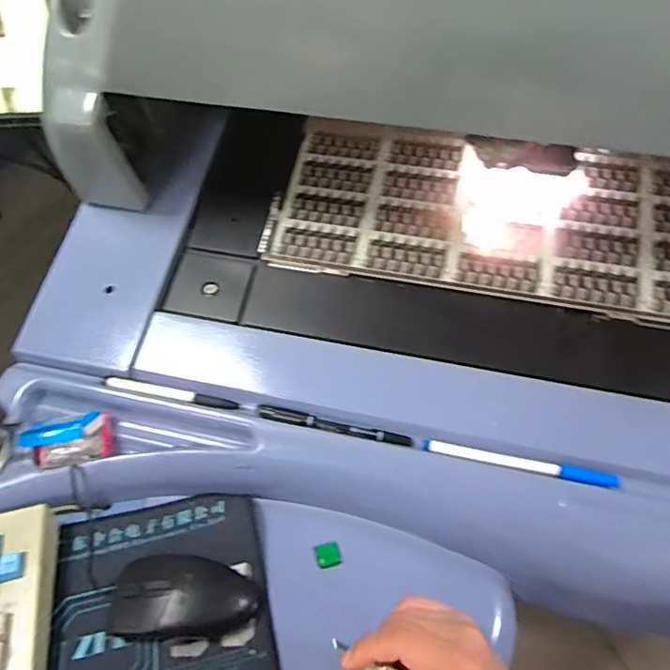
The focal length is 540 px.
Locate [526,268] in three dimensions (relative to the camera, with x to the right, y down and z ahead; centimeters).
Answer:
(18.5, -6.4, 52.2)

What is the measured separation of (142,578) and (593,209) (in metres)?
0.534

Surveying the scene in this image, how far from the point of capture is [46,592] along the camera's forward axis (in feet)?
1.410

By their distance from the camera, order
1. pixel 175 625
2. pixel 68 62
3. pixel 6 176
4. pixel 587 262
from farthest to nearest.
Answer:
pixel 6 176 > pixel 587 262 > pixel 68 62 > pixel 175 625

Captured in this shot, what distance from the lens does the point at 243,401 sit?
0.491 m

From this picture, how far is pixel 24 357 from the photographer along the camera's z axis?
53.5cm

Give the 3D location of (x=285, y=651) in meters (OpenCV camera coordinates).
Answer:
(-0.038, 0.245, 0.418)

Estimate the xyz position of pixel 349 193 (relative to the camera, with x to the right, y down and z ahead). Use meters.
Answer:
(0.015, -0.149, 0.570)

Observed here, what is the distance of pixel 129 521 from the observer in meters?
0.483

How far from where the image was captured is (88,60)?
46.4 cm

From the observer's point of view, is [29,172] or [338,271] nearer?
[338,271]

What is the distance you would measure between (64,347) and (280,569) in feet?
1.053

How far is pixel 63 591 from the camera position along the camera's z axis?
447 mm

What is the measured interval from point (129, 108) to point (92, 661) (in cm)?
49.3

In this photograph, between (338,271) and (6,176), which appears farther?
(6,176)

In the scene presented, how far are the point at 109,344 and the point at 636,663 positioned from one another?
49.99 inches

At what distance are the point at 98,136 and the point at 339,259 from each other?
24.8cm

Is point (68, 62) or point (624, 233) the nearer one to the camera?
point (68, 62)

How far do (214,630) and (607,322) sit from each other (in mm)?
426

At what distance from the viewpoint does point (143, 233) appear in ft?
2.016

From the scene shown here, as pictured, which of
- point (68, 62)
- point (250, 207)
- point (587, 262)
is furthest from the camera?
point (250, 207)

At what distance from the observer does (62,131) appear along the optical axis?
19.97 inches

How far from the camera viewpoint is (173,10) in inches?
16.76
